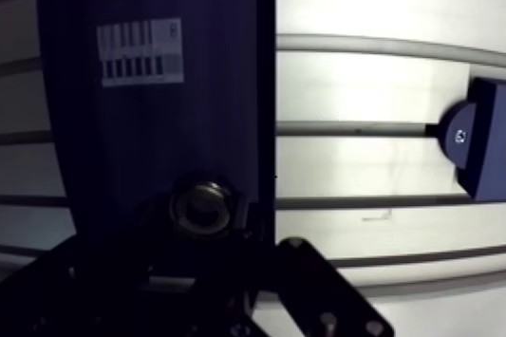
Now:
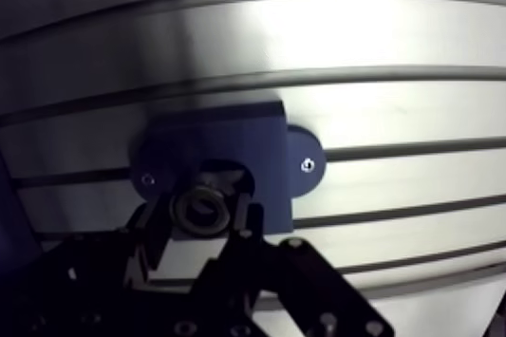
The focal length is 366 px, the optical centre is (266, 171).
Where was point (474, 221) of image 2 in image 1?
out of view
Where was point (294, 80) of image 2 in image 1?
out of view
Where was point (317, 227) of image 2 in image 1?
out of view
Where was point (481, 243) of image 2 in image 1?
out of view
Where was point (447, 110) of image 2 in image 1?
out of view
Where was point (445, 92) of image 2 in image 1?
out of view
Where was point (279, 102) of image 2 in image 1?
out of view
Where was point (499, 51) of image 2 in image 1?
out of view
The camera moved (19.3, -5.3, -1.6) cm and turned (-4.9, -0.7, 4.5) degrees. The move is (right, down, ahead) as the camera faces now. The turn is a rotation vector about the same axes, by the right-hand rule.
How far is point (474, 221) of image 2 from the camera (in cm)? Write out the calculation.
Match in image 1: out of view, so can't triangulate
Depth by eye ≈ 25.1 cm
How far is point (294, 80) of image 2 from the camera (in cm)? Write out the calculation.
Match in image 1: out of view, so can't triangulate
Depth by eye ≈ 20.3 cm
